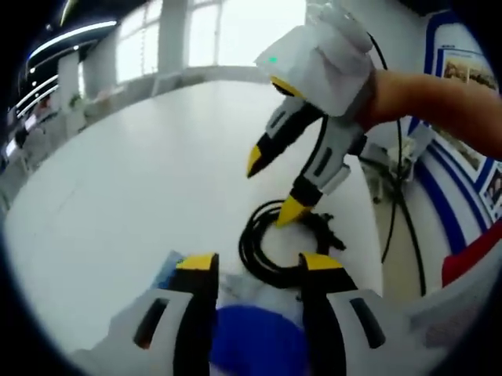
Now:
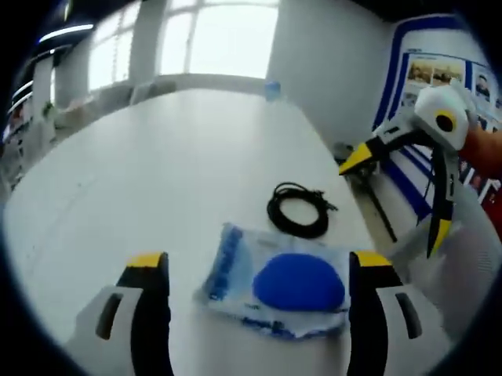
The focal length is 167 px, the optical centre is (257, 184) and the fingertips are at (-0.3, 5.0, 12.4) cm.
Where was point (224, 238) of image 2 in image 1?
[164, 271]
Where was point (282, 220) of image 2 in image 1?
[251, 260]
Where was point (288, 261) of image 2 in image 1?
[240, 315]
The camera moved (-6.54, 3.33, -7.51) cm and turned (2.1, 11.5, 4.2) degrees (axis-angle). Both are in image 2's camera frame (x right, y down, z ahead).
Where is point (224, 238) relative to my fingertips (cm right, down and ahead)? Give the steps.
Match in image 1: (164, 271)
Lens distortion: too large to triangulate
Depth ≈ 17.3 cm
Right of the camera ≈ -3.6 cm
Down from the camera ≈ 6.0 cm
From the fingertips = (right, down, depth) - fingertips = (-3.6, 6.0, 17.3) - (-0.3, 5.0, 12.4) = (-3.3, 1.0, 4.9) cm
Would the fingertips close on that exact spot? no
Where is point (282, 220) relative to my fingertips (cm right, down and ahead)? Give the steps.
Match in image 1: (251, 260)
Lens distortion: small
With the camera's turn undone = (251, 260) rotated by (-2.1, -11.5, -4.2) degrees = (222, 271)
Disparity in x = 222 - 282 = -60 px
Pixels from centre = 222 - 257 = -35 px
Depth = (focal length · move right - pixels from centre · move ahead) / disparity = (167 · (-6.54) - (-35) · (-7.51)) / (-60) = (-1092.18 - 262.85) / (-60) = -1355.03 / (-60) = 22.6 cm
Right of the camera ≈ 3.5 cm
Down from the camera ≈ 5.0 cm
From the fingertips = (right, down, depth) - fingertips = (3.5, 5.0, 22.6) - (-0.3, 5.0, 12.4) = (3.8, 0.0, 10.2) cm
Would the fingertips close on that exact spot? no
